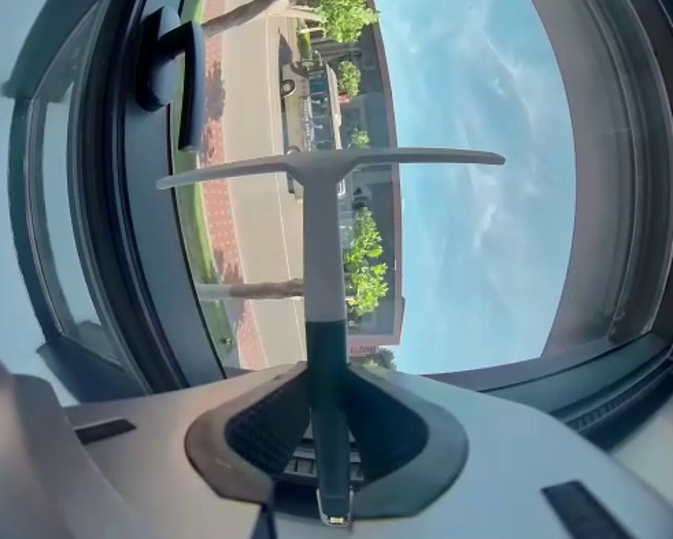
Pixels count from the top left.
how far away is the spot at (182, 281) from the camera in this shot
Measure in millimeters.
Approximately 188 mm

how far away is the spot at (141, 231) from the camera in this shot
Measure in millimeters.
Approximately 140 mm

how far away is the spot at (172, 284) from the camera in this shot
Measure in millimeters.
Approximately 174 mm

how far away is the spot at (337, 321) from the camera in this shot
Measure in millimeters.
Approximately 106 mm

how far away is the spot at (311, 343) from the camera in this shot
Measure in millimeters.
Approximately 104 mm

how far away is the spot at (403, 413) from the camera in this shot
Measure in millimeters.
Approximately 65 mm

